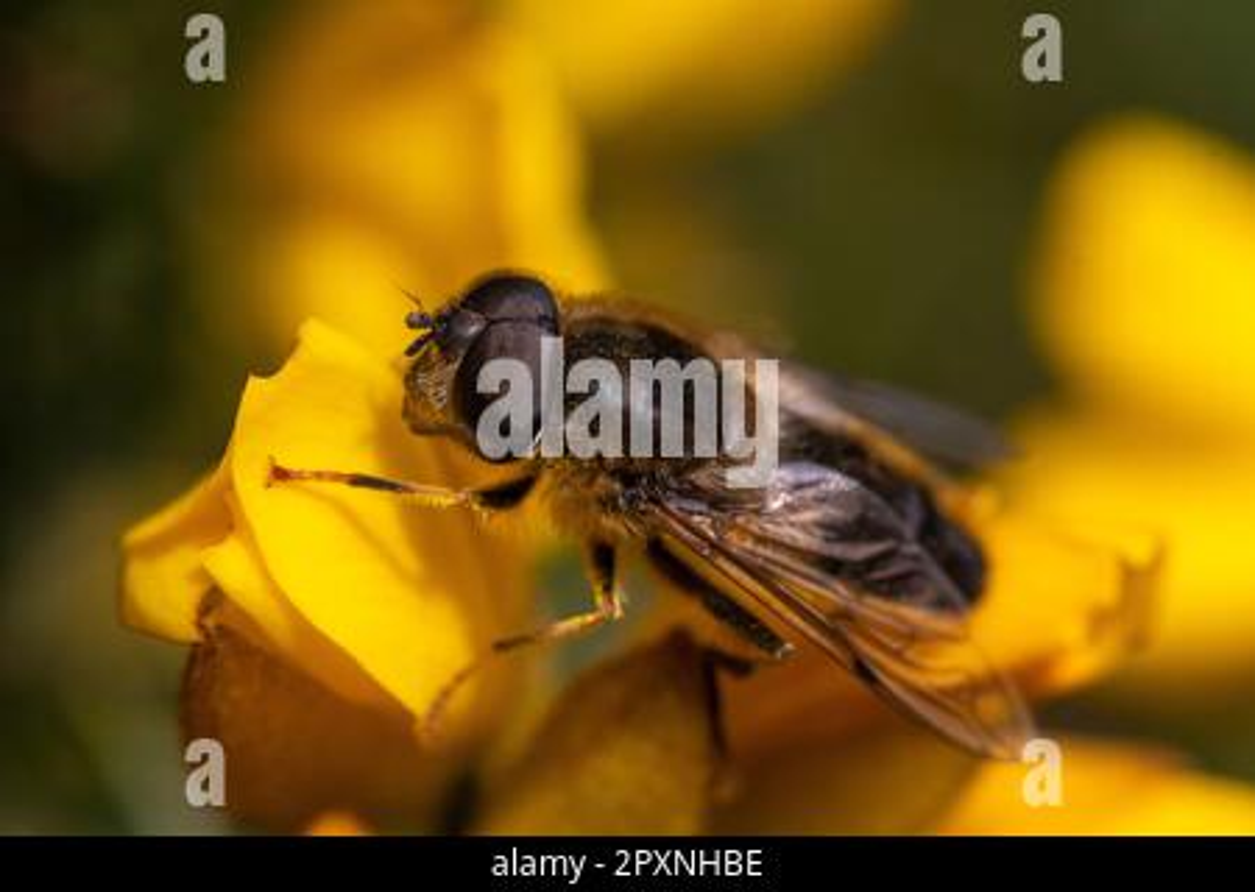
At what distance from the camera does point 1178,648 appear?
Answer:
4.1in
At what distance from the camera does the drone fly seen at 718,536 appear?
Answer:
3.4in
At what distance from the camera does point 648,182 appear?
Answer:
4.4in
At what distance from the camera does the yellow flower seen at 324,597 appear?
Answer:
3.2in
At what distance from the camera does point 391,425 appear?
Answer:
3.3in
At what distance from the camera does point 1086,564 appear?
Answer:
3.5in
